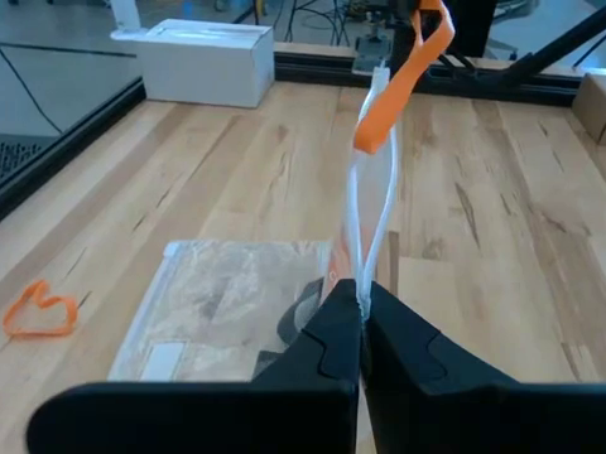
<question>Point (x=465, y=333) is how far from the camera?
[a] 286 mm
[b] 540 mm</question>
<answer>a</answer>
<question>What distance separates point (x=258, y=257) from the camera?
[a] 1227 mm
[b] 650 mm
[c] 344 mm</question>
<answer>c</answer>
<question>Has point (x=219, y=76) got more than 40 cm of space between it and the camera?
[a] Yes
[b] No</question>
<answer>a</answer>
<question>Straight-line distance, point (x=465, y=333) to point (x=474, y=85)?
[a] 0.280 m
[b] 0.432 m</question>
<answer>b</answer>
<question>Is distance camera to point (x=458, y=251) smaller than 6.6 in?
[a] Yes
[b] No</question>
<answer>b</answer>
